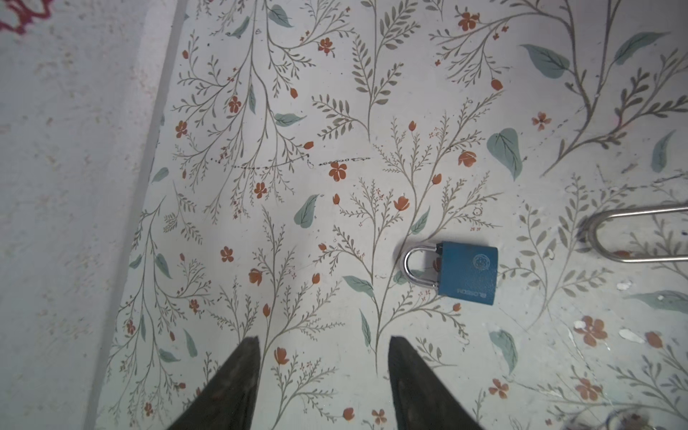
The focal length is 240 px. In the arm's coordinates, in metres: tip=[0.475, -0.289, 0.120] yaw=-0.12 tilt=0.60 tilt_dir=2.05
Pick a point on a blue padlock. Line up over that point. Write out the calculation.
Blue padlock: pixel (467, 280)
Going straight down, the gripper lands at: (371, 279)
Offset right in the picture ≈ 0.069 m
Offset up in the picture ≈ 0.008 m
Picture right, in the arm's axes = (cos(yaw), sin(yaw)) = (cos(-0.12), sin(-0.12)) = (0.993, -0.120)
Picture up, in the arm's axes = (-sin(yaw), cos(yaw)) = (0.120, 0.993)
Move = offset right · picture right + offset up · picture up = 0.069 · (0.993, -0.120) + 0.008 · (0.120, 0.993) = (0.069, 0.000) m
Goal = tip + move = (0.475, -0.289) + (0.069, 0.000) = (0.544, -0.289) m
Distance to move = √(0.069² + 0.000²) = 0.069 m
Lined up already (within 0.02 m)? 0.069 ≥ 0.02, so no
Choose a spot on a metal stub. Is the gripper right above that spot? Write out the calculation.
Metal stub: pixel (598, 218)
Going straight down, the gripper lands at: (371, 279)
Offset right in the picture ≈ 0.146 m
Offset up in the picture ≈ 0.048 m
Picture right, in the arm's axes = (cos(yaw), sin(yaw)) = (cos(-0.12), sin(-0.12)) = (0.993, -0.120)
Picture up, in the arm's axes = (-sin(yaw), cos(yaw)) = (0.120, 0.993)
Move = offset right · picture right + offset up · picture up = 0.146 · (0.993, -0.120) + 0.048 · (0.120, 0.993) = (0.151, 0.030) m
Goal = tip + move = (0.475, -0.289) + (0.151, 0.030) = (0.626, -0.259) m
Distance to move = √(0.151² + 0.030²) = 0.154 m
Lined up (within 0.02 m)? 0.154 ≥ 0.02, so no
